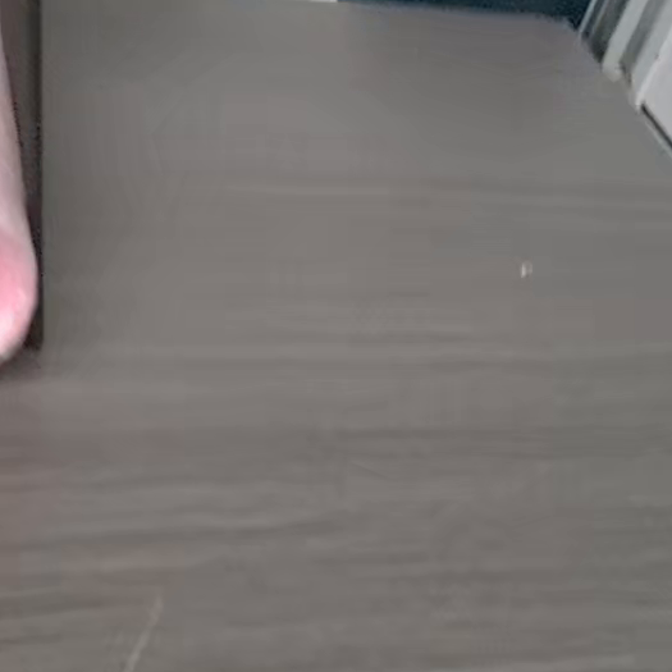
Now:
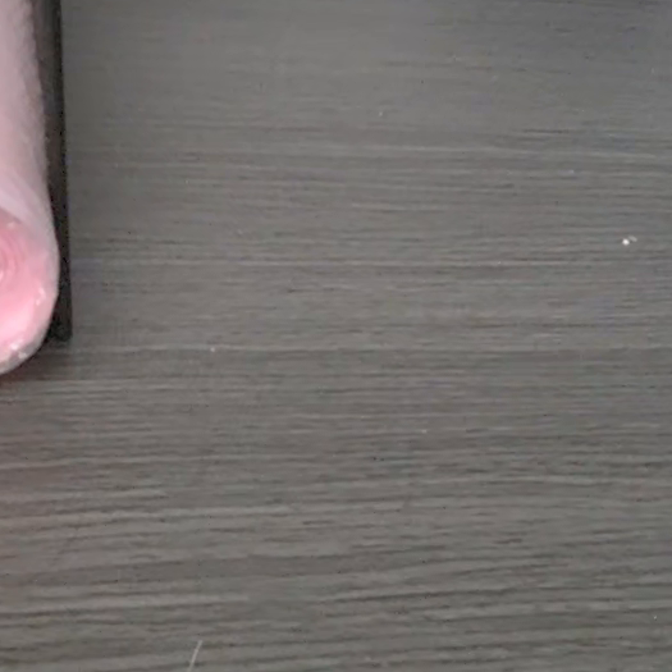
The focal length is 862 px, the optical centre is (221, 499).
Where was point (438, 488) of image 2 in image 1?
[365, 471]
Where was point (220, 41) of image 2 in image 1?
[170, 96]
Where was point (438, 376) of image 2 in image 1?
[364, 380]
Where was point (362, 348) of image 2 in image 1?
[299, 357]
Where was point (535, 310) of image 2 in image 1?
[448, 326]
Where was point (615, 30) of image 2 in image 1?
[517, 93]
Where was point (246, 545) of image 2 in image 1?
[199, 518]
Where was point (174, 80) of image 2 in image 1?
[129, 129]
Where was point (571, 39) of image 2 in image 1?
[479, 100]
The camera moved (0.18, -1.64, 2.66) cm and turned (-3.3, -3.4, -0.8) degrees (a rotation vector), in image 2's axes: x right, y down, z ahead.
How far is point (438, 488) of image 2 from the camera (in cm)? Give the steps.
In image 1: (365, 471)
Lens distortion: small
With the camera's turn undone = (365, 471) rotated by (3.3, 3.4, 0.8) degrees = (420, 423)
Disparity in y = 423 − 488 = -65 px
Pixels from centre = 423 − 499 = -76 px
Depth = (focal length × move down − pixels from centre × move ahead) / disparity = (862 × (-1.64) − (-76) × 2.66) / (-65) = (-1413.68 − (-202.16)) / (-65) = -1211.52 / (-65) = 18.6 cm
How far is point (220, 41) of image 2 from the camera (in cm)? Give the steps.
In image 1: (170, 96)
Lens distortion: small, but non-square pixels can throw off triangulation
Estimated depth ≈ 29.3 cm
